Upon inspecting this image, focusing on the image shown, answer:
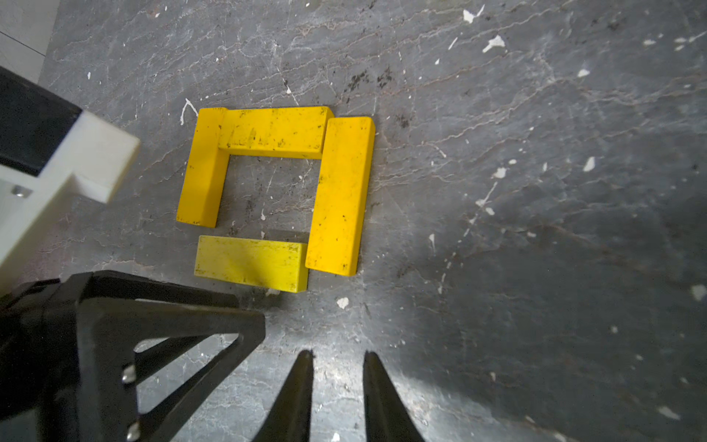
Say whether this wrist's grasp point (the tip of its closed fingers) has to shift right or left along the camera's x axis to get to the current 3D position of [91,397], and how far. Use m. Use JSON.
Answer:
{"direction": "left", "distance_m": 0.084}

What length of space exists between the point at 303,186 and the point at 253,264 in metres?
0.06

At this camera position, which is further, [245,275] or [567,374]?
[245,275]

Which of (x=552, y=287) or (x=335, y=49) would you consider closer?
(x=552, y=287)

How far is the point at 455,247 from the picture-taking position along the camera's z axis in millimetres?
134

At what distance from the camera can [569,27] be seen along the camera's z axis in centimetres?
12.9

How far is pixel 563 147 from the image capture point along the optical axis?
0.12m

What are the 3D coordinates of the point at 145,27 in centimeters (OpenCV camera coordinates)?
(-21.9, -20.4, 27.8)

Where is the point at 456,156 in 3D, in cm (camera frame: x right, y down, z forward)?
(6.6, -3.4, 14.0)

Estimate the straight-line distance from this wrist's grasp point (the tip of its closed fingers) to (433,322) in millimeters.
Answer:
62

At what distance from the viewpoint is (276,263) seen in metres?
0.16

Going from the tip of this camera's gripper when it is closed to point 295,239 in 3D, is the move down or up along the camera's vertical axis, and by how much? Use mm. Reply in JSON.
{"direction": "up", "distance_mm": 39}

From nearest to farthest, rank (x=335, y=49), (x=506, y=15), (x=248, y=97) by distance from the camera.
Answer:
(x=506, y=15) → (x=335, y=49) → (x=248, y=97)

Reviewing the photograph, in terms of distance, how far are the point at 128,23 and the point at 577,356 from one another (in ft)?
1.60

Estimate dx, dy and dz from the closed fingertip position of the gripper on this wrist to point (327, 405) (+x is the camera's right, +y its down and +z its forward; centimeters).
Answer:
(-0.8, 5.1, 5.2)

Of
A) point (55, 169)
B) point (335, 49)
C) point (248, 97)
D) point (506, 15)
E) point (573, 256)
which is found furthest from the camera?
point (248, 97)

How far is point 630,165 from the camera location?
0.370 ft

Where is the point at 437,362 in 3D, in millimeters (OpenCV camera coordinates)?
(51, 69, 130)

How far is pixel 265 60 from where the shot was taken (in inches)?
8.02

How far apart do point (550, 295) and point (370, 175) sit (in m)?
0.11

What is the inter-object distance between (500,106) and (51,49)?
1.941 ft

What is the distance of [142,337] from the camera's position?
3.88 inches

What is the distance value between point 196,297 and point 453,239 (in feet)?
0.51

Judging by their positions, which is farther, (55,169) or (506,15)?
(506,15)

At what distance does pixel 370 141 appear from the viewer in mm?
149

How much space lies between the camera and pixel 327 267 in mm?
143

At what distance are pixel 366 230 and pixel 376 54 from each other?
0.366 feet
